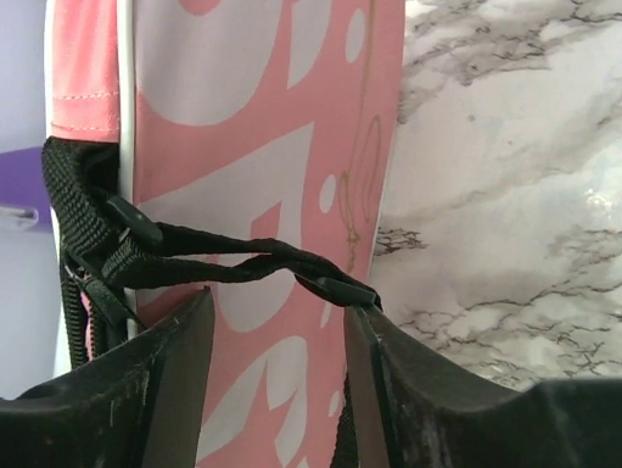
Find the distance between the point at 431,61 and the point at 388,434. (in centimetres) Tell me briefly. Answer: Estimated: 26.9 centimetres.
The point at 388,434 closer than the point at 431,61? Reply YES or NO. Answer: YES
Which one is closer up, the point at 561,224 or the point at 18,190? Tell me briefly. Answer: Closer: the point at 561,224
Depth of the point at 459,361 from the viewer? (in centimetres) Tell me briefly. Answer: I'd estimate 29.3 centimetres.
How far from the camera would you say the point at 555,252 is? (in centimetres) Tell me briefly. Answer: Its depth is about 25.7 centimetres.
